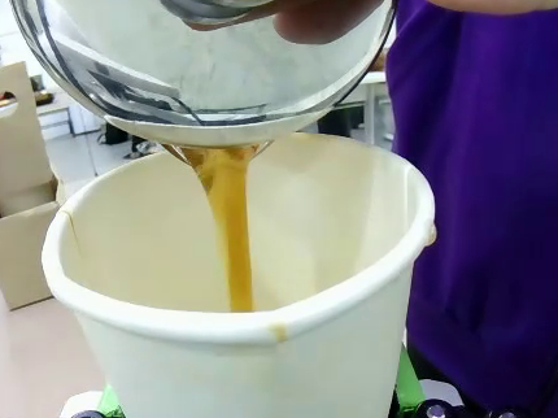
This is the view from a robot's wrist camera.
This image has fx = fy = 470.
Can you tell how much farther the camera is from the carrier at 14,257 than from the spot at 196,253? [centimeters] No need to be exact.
Around 25 cm deeper.
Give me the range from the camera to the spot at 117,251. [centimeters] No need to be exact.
It's about 12 cm away.
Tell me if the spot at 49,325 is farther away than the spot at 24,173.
nope
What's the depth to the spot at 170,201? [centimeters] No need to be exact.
13 cm from the camera.
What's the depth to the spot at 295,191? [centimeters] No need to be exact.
13 cm, roughly.
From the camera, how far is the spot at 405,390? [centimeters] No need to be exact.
It's about 11 cm away.
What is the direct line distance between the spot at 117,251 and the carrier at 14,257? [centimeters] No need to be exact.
I'd say 34 cm.
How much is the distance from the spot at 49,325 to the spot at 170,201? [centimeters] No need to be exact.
Estimated: 32 cm.
